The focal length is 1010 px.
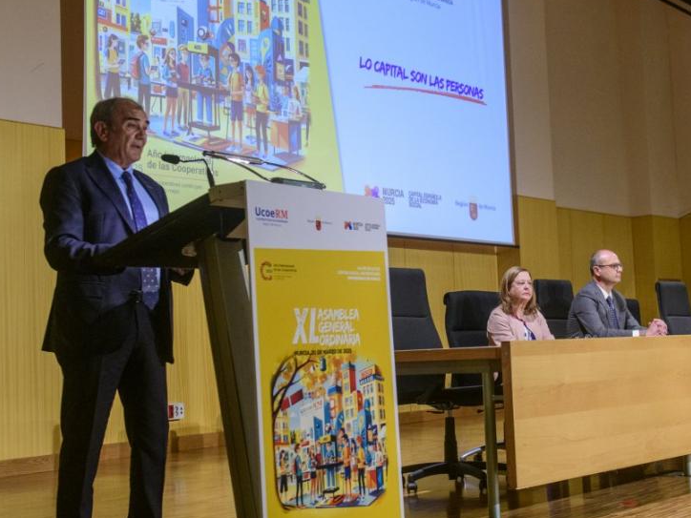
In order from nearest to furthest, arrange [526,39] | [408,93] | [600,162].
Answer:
[408,93] < [526,39] < [600,162]

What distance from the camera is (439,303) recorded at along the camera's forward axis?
880cm

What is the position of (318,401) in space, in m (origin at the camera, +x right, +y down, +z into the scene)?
(-0.06, 0.33, 2.36)

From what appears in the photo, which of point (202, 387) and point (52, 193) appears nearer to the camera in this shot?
point (52, 193)

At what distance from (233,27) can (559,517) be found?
14.1ft

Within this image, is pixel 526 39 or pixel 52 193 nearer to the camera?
pixel 52 193

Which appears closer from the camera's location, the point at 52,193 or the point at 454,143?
the point at 52,193

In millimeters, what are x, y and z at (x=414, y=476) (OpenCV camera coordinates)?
(299, 938, 4371)

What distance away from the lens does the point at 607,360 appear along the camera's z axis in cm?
380

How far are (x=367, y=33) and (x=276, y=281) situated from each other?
5.69m

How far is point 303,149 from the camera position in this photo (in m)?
7.08

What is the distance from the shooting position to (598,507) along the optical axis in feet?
12.4

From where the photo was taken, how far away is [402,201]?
7.88 meters

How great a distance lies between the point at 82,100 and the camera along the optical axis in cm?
600

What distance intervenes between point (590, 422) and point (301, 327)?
1.73 m

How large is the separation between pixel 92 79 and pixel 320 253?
13.2 ft

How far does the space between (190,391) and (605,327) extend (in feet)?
10.1

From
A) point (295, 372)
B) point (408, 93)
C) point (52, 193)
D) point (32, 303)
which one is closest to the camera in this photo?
point (295, 372)

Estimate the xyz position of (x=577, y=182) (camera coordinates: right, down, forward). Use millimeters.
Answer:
(2639, -868, 11380)

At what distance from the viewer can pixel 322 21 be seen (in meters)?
7.34

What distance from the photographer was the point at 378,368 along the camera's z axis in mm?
2550

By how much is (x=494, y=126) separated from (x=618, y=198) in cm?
381

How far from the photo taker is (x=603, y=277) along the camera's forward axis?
16.5 feet
